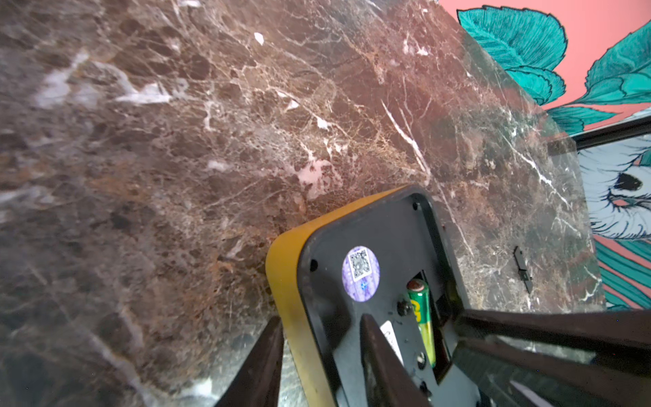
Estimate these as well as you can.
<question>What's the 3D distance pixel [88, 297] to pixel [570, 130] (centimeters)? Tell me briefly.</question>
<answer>The distance of pixel [88, 297] from pixel [570, 130] is about 89.6 centimeters.</answer>
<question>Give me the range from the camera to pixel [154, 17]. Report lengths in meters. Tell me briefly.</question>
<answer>Along the camera's viewing axis, pixel [154, 17] is 0.111 meters out.</answer>
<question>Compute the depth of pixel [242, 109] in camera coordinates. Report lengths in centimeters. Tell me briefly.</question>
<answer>The depth of pixel [242, 109] is 12.7 centimeters.</answer>
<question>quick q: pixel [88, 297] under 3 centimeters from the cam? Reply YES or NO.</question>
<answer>NO.</answer>
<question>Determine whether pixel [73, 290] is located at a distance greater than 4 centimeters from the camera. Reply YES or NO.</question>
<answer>YES.</answer>
